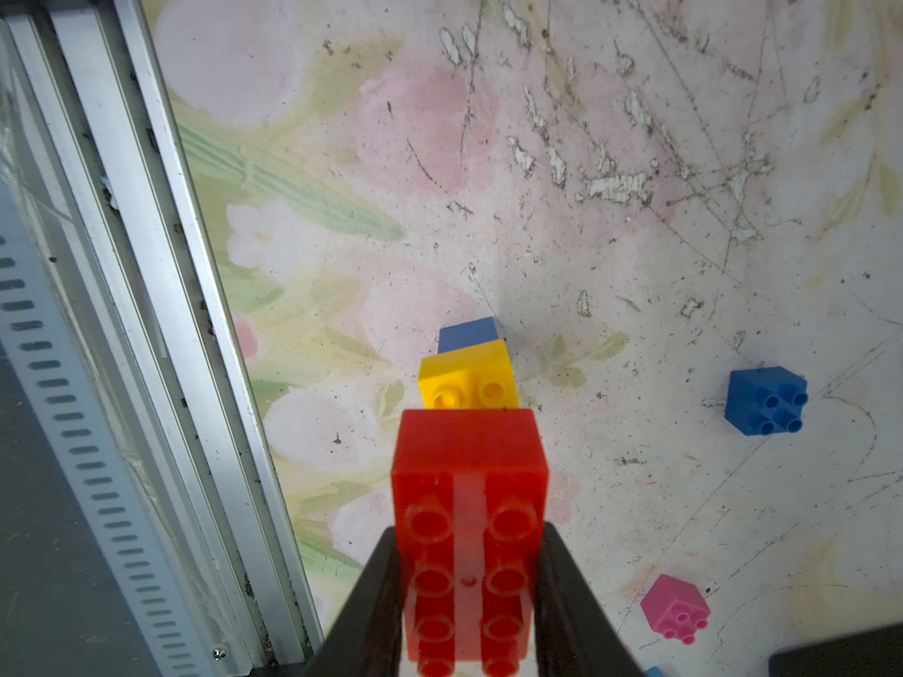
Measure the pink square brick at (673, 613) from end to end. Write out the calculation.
Real span ≈ 4.1 cm
Edge pixels: (660, 633), (694, 585)
Apparent span = √((694 - 660)² + (633 - 585)²) = 59 px
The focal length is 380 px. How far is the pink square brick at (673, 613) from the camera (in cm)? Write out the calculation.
Depth = focal length · real span / apparent span = 380 · 4.1 / 59 = 26.4 cm
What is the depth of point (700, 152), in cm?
19.6
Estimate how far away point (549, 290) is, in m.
0.217
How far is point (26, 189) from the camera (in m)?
0.191
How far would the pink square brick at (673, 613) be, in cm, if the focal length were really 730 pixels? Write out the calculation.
Depth = focal length · real span / apparent span = 730 · 4.1 / 59 = 50.7 cm
